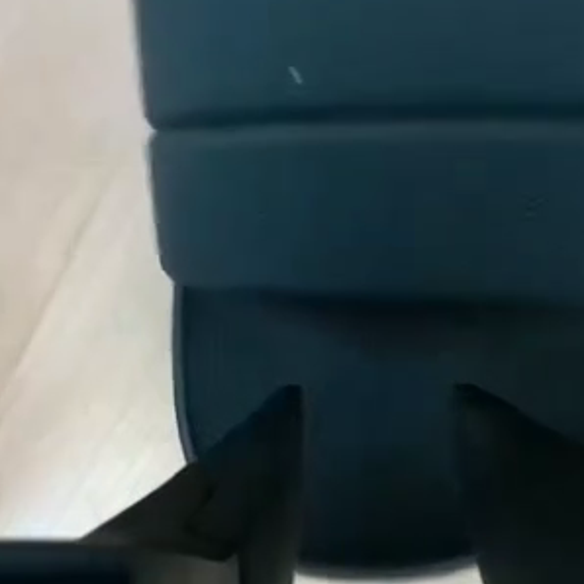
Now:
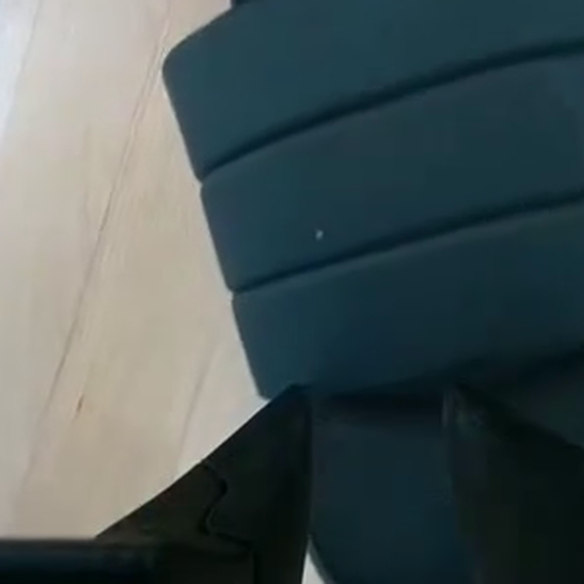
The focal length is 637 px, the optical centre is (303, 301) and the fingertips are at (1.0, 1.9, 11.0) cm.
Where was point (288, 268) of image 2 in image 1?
[241, 115]
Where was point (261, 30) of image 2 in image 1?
out of view
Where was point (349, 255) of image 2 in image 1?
[330, 113]
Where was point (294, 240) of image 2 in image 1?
[258, 79]
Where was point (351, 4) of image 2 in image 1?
out of view
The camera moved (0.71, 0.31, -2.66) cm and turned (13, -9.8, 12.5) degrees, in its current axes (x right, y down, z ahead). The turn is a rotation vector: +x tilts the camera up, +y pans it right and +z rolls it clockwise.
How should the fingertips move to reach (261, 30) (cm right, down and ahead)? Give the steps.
Match in image 1: out of view, so can't triangulate
Estimated depth ~ 11.3 cm
Right of the camera = (x - centre x) * depth / focal length = (261 - 303) * 11.3 / 637 = -0.7 cm
Down from the camera = (y - centre y) * depth / focal length = (30 - 301) * 11.3 / 637 = -4.8 cm
Offset = (right, down, depth) - fingertips = (-0.7, -4.8, 11.3) - (1.0, 1.9, 11.0) = (-1.7, -6.7, 0.3) cm
Would closing now pinch that exact spot? no
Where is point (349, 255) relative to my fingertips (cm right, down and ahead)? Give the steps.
Match in image 1: (330, 113)
Lens distortion: small
Without the rotation = (330, 113) rotated by (-13, 9.8, -12.5) degrees = (412, 247)
Shift in x = 412 - 349 = 63 px
Pixels from centre = 412 - 303 = 109 px
Depth = (focal length * move right - pixels from centre * move ahead) / shift = (637 * 0.71 - 109 * (-2.66)) / 63 = (452.27 - (-289.94)) / 63 = 742.21 / 63 = 11.8 cm
Right of the camera = (x - centre x) * depth / focal length = (349 - 303) * 11.8 / 637 = 0.9 cm
Down from the camera = (y - centre y) * depth / focal length = (255 - 301) * 11.8 / 637 = -0.9 cm
Offset = (right, down, depth) - fingertips = (0.9, -0.9, 11.8) - (1.0, 1.9, 11.0) = (-0.1, -2.8, 0.8) cm
Would closing now pinch that exact spot? no
